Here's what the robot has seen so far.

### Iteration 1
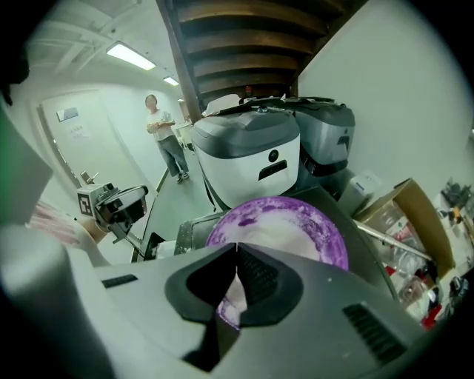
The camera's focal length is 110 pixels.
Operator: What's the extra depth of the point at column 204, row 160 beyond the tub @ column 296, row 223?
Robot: 31.0 cm

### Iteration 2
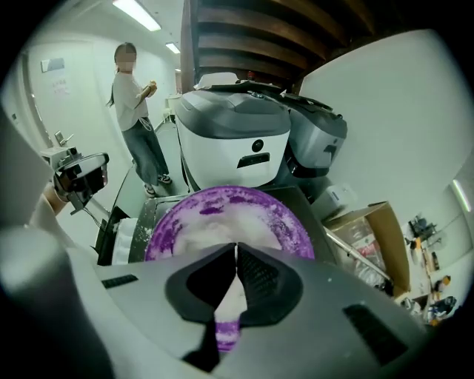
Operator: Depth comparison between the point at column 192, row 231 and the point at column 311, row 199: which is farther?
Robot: The point at column 311, row 199
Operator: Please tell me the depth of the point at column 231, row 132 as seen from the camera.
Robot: 33.5 cm
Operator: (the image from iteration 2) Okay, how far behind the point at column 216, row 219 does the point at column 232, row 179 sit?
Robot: 31.5 cm
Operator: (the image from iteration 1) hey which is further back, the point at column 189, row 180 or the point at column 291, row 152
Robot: The point at column 189, row 180
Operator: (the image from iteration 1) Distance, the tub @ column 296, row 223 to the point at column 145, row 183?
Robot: 253.6 cm
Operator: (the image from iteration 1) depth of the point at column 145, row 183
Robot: 184.7 cm
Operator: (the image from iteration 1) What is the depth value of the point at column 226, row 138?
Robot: 36.3 cm
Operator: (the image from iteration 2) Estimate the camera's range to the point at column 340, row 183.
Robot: 86.2 cm
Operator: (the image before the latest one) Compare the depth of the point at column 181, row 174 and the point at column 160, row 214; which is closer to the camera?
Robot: The point at column 160, row 214
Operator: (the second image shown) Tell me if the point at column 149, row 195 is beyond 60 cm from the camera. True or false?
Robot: True
